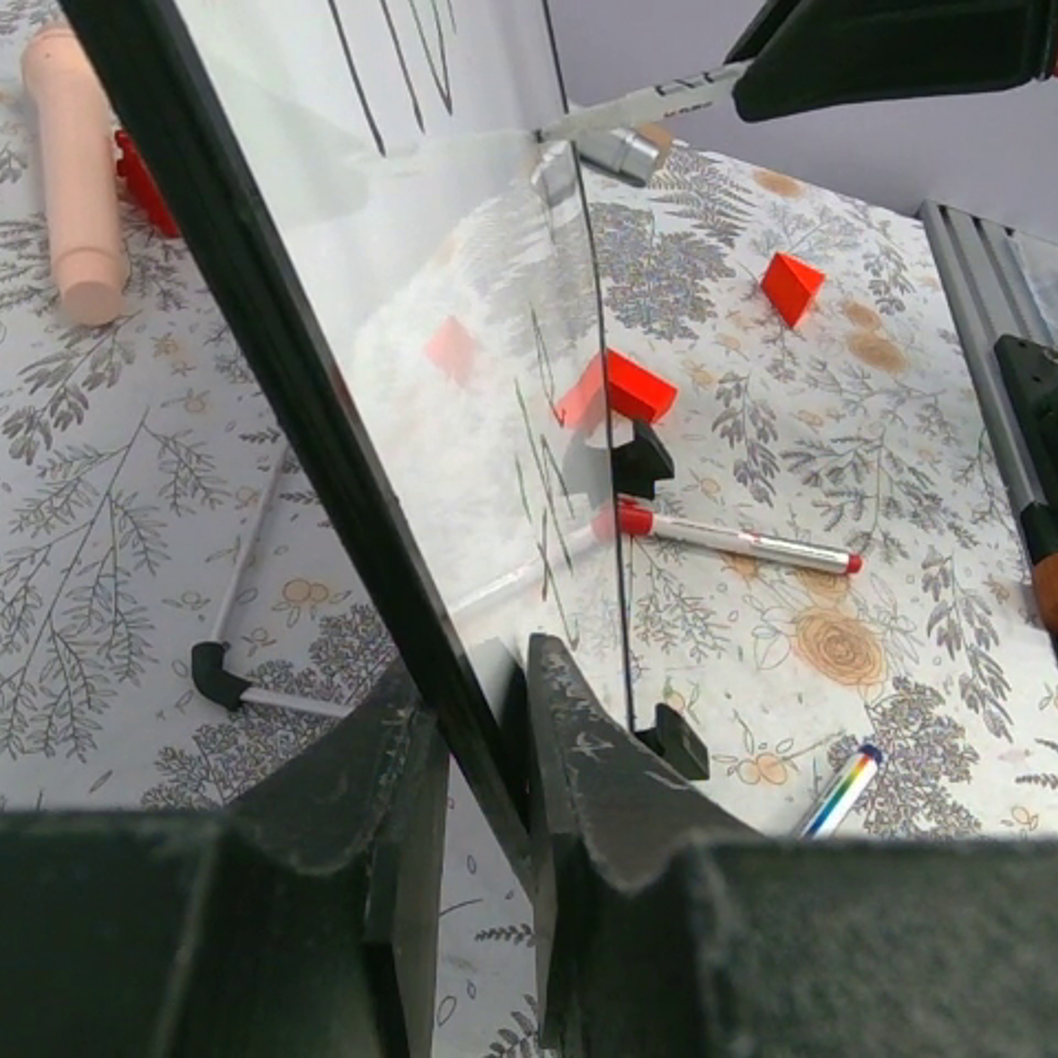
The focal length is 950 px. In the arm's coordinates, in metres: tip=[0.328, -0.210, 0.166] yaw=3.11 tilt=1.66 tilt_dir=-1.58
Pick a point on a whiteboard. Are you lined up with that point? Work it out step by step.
Whiteboard: pixel (386, 98)
Where the gripper would land if lowered straight down: (484, 658)
Gap right in the picture ≈ -0.027 m
Gap up in the picture ≈ 0.016 m
Picture right, in the arm's axes = (cos(yaw), sin(yaw)) = (cos(3.11), sin(3.11)) = (-1.000, 0.032)
Picture up, in the arm's axes = (-sin(yaw), cos(yaw)) = (-0.032, -1.000)
Move = gap right × picture right + gap up × picture up = -0.027 × (-1.000, 0.032) + 0.016 × (-0.032, -1.000) = (0.026, -0.017) m
New position = tip + move = (0.328, -0.210) + (0.026, -0.017) = (0.354, -0.227) m
Distance to move = √(0.026² + (-0.017)²) = 0.031 m
Lined up (within 0.02 m)? 0.031 ≥ 0.02, so no
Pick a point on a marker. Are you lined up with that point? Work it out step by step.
Marker: pixel (854, 781)
Where the gripper would land if lowered straight down: (484, 658)
Gap right in the picture ≈ 0.165 m
Gap up in the picture ≈ 0.088 m (as if seen from straight overhead; perspective puts the point's pixel below the landing spot)
Picture right, in the arm's axes = (cos(yaw), sin(yaw)) = (cos(3.11), sin(3.11)) = (-1.000, 0.032)
Picture up, in the arm's axes = (-sin(yaw), cos(yaw)) = (-0.032, -1.000)
Move = gap right × picture right + gap up × picture up = 0.165 × (-1.000, 0.032) + 0.088 × (-0.032, -1.000) = (-0.168, -0.083) m
New position = tip + move = (0.328, -0.210) + (-0.168, -0.083) = (0.160, -0.293) m
Distance to move = √((-0.168)² + (-0.083)²) = 0.187 m
Lined up (within 0.02 m)? 0.187 ≥ 0.02, so no
